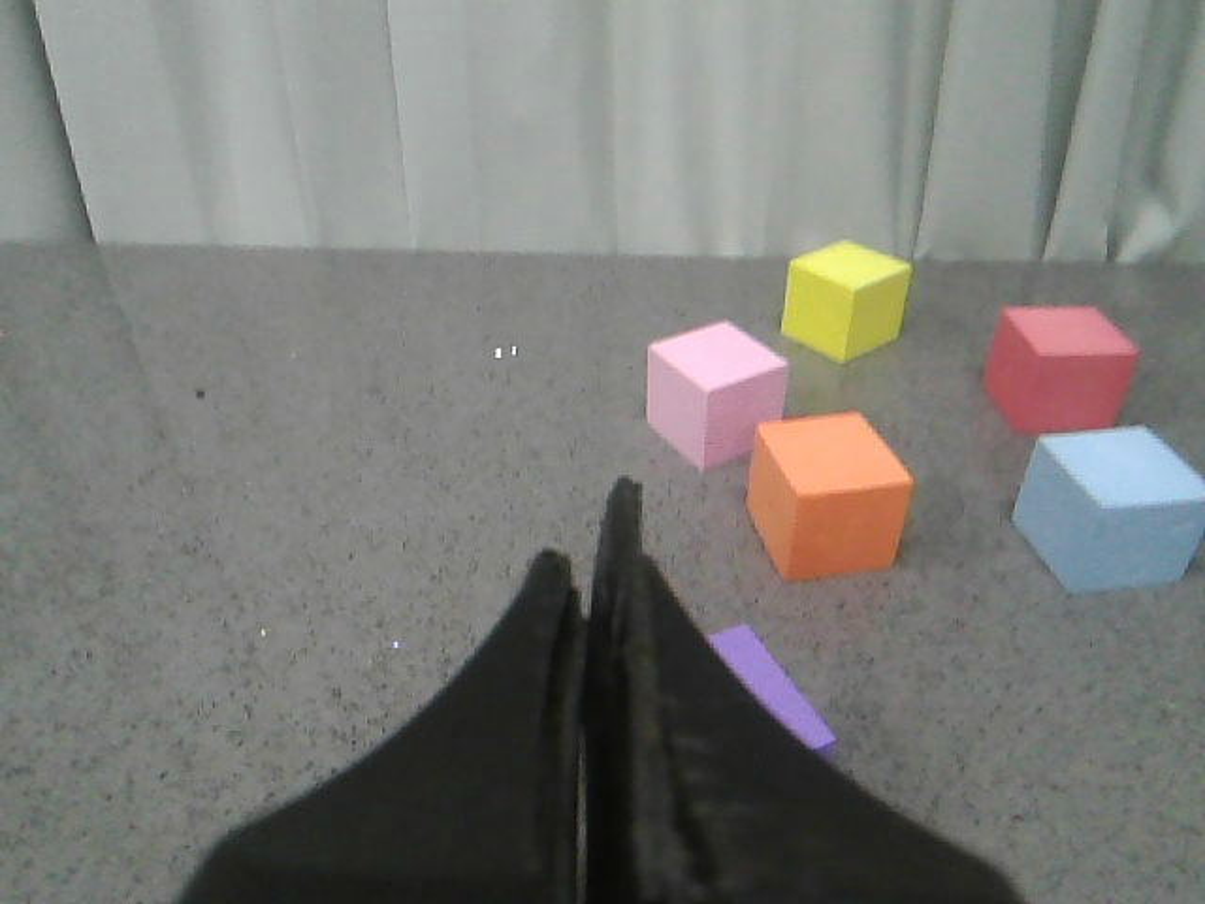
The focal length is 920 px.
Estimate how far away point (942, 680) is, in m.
0.42
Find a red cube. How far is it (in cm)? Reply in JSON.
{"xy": [1060, 366], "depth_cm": 55.4}
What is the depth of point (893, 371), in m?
0.65
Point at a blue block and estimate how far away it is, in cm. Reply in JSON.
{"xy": [1111, 507], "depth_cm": 43.6}
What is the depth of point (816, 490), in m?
0.44
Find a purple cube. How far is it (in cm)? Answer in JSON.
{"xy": [739, 645], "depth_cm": 36.5}
